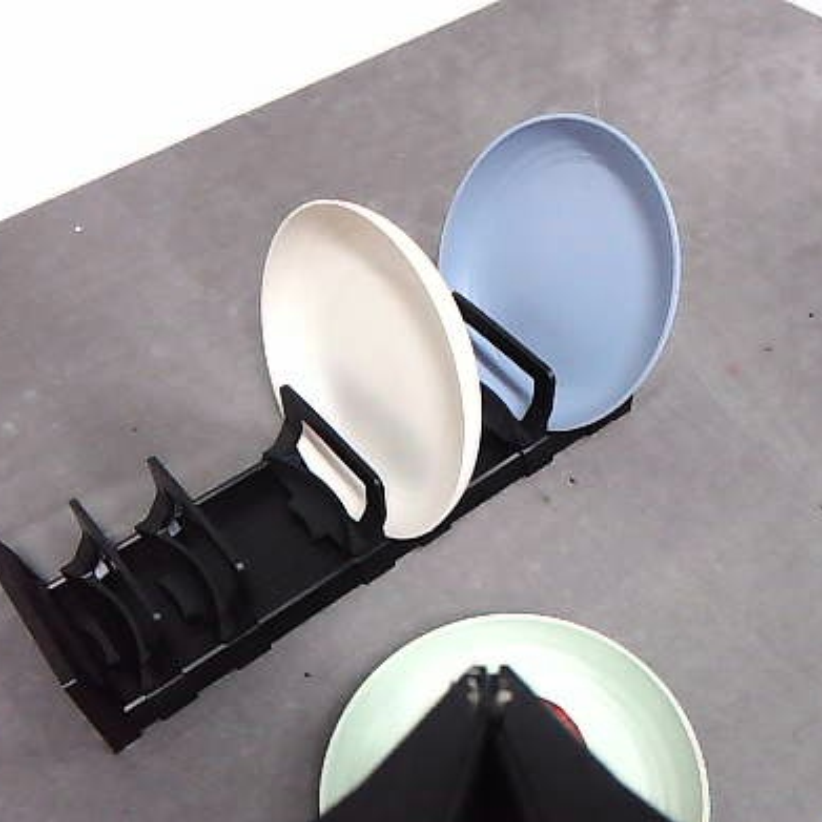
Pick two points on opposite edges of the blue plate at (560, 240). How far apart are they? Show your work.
Physical size ≈ 18.5 cm
Edges: (492, 143), (652, 367)
Size in the image = √((652 − 492)² + (367 − 143)²) = 275 px
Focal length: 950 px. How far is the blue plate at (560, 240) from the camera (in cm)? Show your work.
Distance = focal length × physical size / size in the image = 950 × 18.5 / 275 = 63.9 cm
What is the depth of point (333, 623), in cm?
58.3
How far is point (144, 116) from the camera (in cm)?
84.6
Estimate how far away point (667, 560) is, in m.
0.606
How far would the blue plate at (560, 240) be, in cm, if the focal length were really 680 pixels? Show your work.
Distance = focal length × physical size / size in the image = 680 × 18.5 / 275 = 45.7 cm
